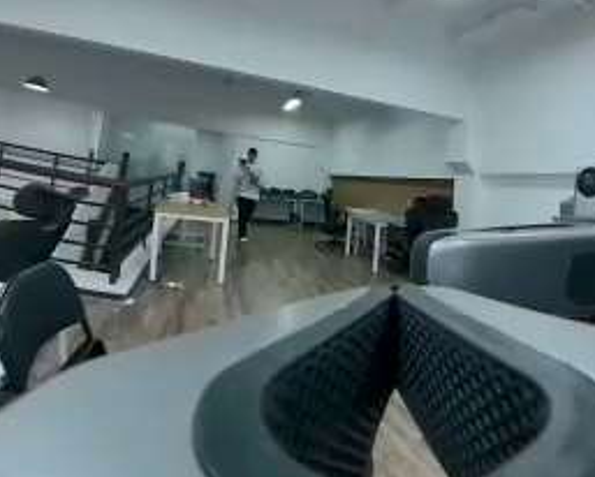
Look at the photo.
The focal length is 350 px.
| measured depth of pixel (408,56) (m) | 3.33 |
| pixel (422,142) observed depth (m) | 4.71 |
| depth offset pixel (304,140) relative to pixel (272,267) (m) | 1.88 |
